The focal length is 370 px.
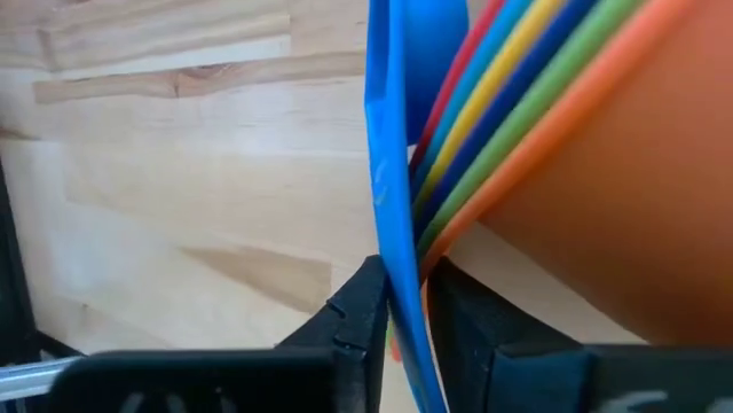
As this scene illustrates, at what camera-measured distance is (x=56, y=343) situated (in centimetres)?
34.6

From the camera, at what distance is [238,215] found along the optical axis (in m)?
0.20

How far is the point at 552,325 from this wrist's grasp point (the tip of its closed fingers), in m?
0.07

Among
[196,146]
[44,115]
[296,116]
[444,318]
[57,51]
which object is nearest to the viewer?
[444,318]

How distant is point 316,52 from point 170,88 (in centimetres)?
10.2

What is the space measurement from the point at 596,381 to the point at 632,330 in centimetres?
11.4

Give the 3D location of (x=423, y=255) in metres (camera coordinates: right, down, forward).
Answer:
(0.013, 0.013, 0.098)

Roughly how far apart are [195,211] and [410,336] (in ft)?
0.57

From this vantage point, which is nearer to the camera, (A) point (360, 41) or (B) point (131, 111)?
(A) point (360, 41)

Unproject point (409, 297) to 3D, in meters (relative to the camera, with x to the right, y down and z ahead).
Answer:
(0.008, 0.020, 0.084)

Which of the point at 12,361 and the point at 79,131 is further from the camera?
the point at 12,361

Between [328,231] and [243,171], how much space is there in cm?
5.8

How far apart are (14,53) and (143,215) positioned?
0.18 metres

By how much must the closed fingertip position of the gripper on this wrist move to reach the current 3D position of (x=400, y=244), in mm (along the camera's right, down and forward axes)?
(-4, -10, -22)

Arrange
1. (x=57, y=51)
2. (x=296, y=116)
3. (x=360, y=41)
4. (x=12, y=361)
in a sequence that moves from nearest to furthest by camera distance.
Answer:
(x=360, y=41)
(x=296, y=116)
(x=57, y=51)
(x=12, y=361)

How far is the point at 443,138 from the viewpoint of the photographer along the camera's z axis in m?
0.10

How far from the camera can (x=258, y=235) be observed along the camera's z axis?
19.6cm

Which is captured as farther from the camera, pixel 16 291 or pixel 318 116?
pixel 16 291

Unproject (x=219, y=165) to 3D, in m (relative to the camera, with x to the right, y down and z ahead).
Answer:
(-0.083, -0.022, 0.200)

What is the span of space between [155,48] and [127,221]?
11.8cm

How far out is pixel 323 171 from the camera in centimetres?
16.9

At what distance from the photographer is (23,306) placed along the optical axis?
35.3 cm

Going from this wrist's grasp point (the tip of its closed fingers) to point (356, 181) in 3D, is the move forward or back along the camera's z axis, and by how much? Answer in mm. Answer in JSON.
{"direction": "forward", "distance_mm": 53}

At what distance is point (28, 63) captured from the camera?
10.78 inches

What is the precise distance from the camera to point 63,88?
0.26 metres

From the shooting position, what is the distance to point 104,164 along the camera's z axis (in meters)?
0.25

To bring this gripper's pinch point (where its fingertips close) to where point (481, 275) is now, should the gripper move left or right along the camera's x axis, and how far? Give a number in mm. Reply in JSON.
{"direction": "right", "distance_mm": 31}
